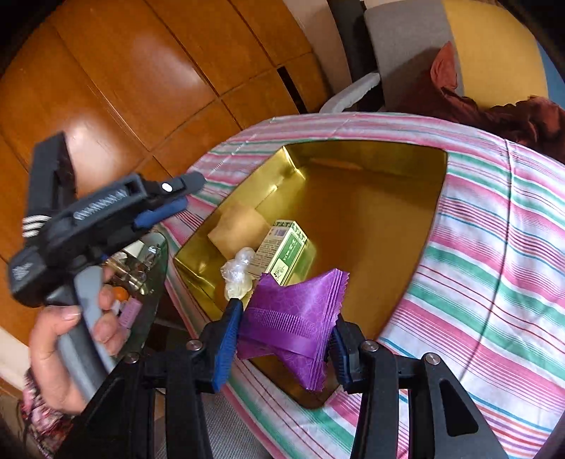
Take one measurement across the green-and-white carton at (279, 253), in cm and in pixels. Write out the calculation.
Real span ~ 4.5 cm
Edges: (261, 243), (297, 263)
Apparent span = sqrt((297 - 261)**2 + (263 - 243)**2) = 41 px
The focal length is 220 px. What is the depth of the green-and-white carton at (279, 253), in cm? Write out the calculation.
Depth = focal length * real span / apparent span = 220 * 4.5 / 41 = 24.1 cm
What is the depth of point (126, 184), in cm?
9.9
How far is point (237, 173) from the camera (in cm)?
49.6
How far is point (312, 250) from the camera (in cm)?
24.9
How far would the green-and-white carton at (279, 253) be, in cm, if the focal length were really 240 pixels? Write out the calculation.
Depth = focal length * real span / apparent span = 240 * 4.5 / 41 = 26.3 cm
